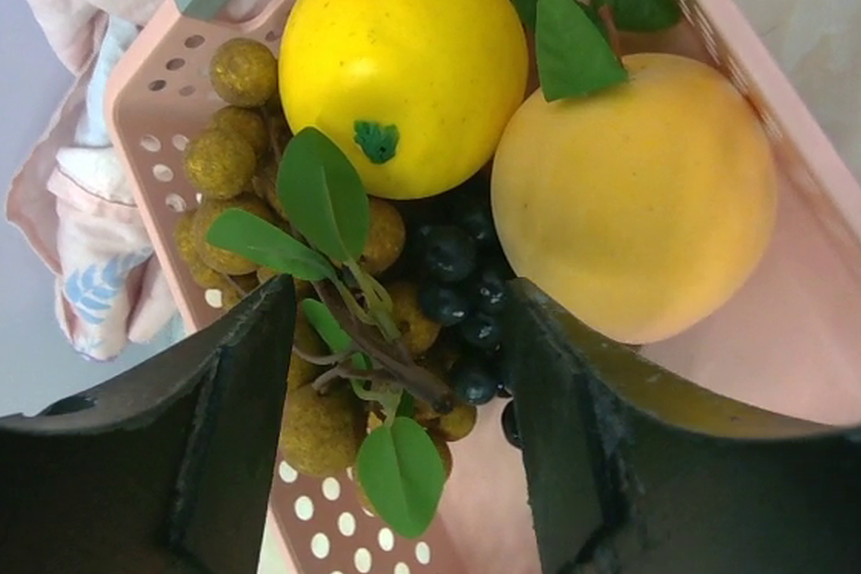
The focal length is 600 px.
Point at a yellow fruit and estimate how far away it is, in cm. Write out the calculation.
Pixel: (632, 191)
Edges: (506, 252), (770, 149)
Size in pixels = sqrt((770 - 506)^2 + (252 - 149)^2) = 283 px
Physical size ≈ 7.3 cm
Depth = focal length * physical size / size in pixels = 600 * 7.3 / 283 = 15.5 cm
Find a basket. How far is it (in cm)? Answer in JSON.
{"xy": [814, 285], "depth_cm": 19.0}
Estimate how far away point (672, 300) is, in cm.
15.4
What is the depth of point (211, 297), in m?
0.247
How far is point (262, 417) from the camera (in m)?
0.116
